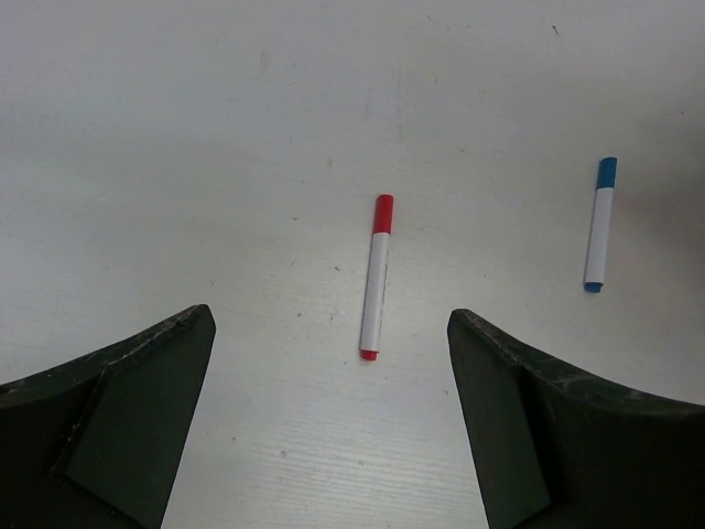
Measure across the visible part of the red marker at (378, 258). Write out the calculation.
Physical size: about 12.3 cm
Edges: (368, 359), (385, 194)
Size in the image = sqrt((385 - 368)^2 + (359 - 194)^2) = 166 px
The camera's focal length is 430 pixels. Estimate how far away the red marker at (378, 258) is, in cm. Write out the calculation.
Depth = focal length * physical size / size in the image = 430 * 12.3 / 166 = 31.9 cm
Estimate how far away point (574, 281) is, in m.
0.358
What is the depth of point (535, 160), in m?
0.369
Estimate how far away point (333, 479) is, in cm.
29.2
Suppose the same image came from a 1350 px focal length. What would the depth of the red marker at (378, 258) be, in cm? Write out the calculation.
Depth = focal length * physical size / size in the image = 1350 * 12.3 / 166 = 100.0 cm
